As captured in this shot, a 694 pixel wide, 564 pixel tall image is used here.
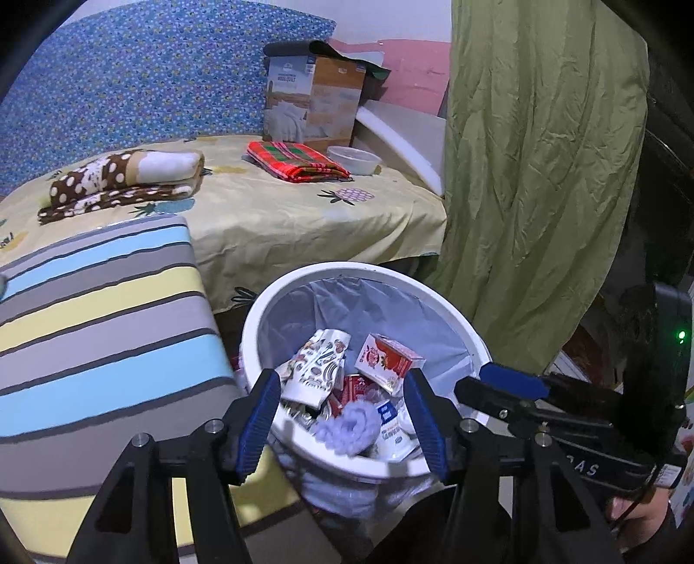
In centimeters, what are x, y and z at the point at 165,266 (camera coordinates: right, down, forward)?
(-19.9, -4.2, 24.7)

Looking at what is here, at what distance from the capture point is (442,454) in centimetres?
6.8

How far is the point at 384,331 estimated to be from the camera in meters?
0.351

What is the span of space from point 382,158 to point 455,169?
424 millimetres

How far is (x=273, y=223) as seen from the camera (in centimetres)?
54.0

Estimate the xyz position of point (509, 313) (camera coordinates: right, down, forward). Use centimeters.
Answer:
(62.6, 3.8, 86.8)

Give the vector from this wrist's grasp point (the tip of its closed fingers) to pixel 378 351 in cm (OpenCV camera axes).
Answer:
(4.2, 2.3, 18.5)

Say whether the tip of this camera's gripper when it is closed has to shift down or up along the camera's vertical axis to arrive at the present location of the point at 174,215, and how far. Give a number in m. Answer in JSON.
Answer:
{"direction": "up", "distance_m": 0.170}

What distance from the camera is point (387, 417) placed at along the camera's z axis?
0.837 ft

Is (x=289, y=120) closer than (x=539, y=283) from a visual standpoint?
No

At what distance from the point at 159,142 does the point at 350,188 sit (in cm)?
100.6

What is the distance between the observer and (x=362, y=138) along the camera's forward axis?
1147 mm

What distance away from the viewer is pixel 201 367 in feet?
0.588

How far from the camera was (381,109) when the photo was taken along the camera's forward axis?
1.015 meters

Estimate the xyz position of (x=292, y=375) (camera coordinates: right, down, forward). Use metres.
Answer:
(-0.050, 0.070, 0.251)

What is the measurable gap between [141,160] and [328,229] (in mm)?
524

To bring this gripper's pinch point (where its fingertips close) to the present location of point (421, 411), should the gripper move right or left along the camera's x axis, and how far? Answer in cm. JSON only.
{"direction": "right", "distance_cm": 2.9}

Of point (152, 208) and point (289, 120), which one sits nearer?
point (152, 208)

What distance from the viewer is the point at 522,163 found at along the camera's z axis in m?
0.650

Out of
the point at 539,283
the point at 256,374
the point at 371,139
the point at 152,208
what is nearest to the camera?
the point at 256,374

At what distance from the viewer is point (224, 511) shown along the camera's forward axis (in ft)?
0.140

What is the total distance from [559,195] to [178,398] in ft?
3.280

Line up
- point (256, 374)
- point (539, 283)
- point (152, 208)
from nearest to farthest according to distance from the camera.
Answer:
1. point (256, 374)
2. point (152, 208)
3. point (539, 283)

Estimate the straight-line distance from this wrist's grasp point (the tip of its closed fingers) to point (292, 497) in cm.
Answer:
9.1

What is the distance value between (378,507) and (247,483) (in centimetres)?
15.5

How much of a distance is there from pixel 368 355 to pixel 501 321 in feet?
2.585

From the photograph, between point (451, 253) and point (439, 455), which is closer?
point (439, 455)
